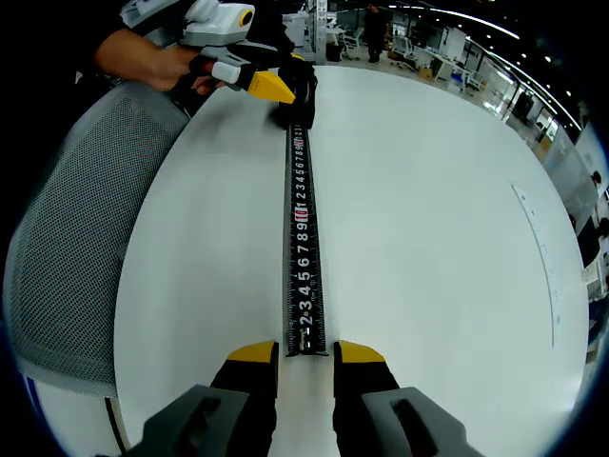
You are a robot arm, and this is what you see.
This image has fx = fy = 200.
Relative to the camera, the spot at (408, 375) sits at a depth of 108 millimeters.
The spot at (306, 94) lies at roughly 193 millimeters from the camera.
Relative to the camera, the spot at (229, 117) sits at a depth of 237 millimeters.
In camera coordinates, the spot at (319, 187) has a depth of 174 millimeters.
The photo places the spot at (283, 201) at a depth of 169 millimeters.
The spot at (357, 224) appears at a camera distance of 158 millimeters.
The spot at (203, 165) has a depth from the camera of 194 millimeters.
